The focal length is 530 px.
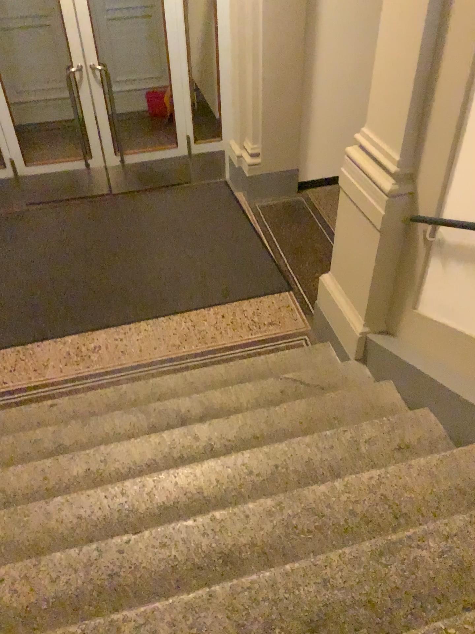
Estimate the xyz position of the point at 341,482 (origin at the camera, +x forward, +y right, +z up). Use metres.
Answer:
(2.08, 0.42, -0.68)

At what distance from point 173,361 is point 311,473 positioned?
157 cm

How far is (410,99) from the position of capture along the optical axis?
230 centimetres

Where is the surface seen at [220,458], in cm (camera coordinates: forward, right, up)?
(243, -8, -68)

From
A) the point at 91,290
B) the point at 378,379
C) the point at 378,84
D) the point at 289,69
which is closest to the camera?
the point at 378,84

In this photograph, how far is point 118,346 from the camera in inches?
149

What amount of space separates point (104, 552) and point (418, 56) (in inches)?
91.0

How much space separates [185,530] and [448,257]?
5.45 ft

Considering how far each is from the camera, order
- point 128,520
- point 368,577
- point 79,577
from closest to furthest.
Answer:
point 368,577 → point 79,577 → point 128,520

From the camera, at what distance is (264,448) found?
2459 mm

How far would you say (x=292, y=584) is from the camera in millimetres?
1648

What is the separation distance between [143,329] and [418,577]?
2.67 metres

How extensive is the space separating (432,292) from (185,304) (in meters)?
2.03

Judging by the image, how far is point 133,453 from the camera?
2.59m

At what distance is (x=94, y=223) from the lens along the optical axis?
4.99 m

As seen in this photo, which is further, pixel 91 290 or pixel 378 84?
pixel 91 290

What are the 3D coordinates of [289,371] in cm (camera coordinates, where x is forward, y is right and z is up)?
(322, 32, -37)

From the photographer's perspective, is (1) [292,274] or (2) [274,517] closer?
(2) [274,517]

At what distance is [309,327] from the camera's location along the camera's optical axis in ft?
12.5

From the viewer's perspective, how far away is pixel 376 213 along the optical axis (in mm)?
2734

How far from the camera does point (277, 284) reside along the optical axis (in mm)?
4246

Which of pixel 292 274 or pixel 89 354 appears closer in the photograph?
pixel 89 354

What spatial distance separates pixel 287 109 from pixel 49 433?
3592 millimetres
